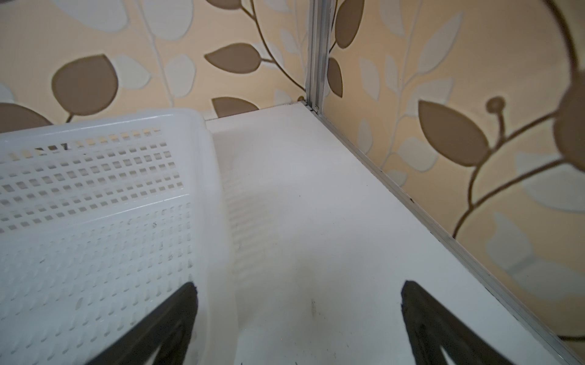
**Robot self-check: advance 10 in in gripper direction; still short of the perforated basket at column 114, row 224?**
no

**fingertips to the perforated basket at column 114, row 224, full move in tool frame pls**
Go 22.3 cm to the left, 7.3 cm down and 13.9 cm forward.

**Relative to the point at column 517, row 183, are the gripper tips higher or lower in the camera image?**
In the camera image, the gripper tips appear lower than the point at column 517, row 183.

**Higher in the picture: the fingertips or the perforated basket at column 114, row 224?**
In the picture, the perforated basket at column 114, row 224 appears higher than the fingertips.

